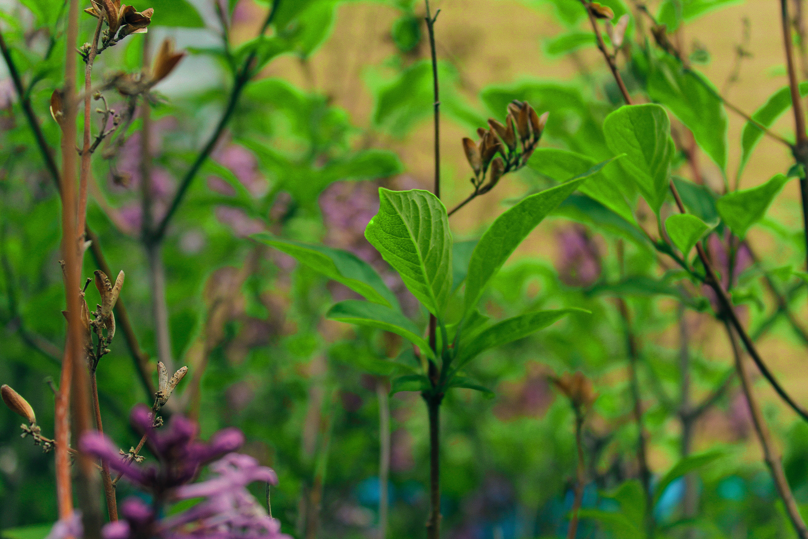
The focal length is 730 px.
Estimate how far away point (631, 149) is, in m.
0.30
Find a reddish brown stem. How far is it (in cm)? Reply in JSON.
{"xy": [104, 465], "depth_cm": 21.7}
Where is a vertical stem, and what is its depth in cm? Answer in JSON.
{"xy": [87, 126], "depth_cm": 22.0}
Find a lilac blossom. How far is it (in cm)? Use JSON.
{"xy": [165, 450], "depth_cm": 17.2}
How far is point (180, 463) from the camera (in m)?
0.17
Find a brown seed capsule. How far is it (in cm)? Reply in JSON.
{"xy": [108, 291], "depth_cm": 21.1}
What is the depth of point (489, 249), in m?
0.27
